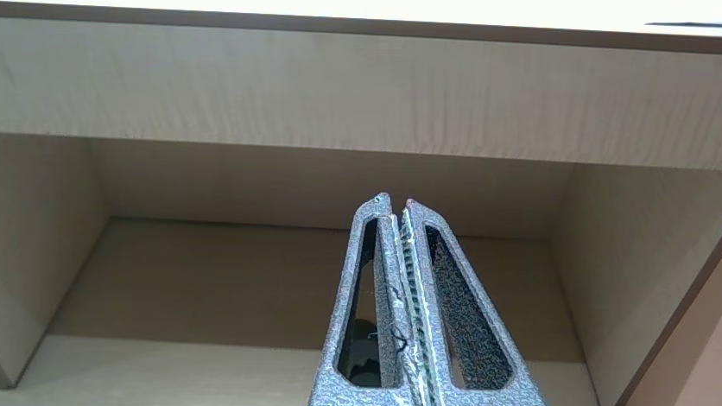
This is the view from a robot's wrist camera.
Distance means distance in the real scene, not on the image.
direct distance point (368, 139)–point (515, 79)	180 mm
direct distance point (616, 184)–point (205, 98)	813 mm
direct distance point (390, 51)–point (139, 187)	995 mm
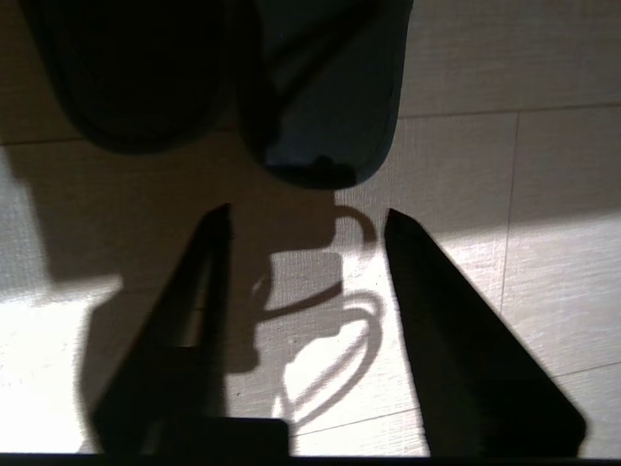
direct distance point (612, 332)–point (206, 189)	339 mm
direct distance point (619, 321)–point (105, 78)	399 mm
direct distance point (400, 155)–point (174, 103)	128 mm
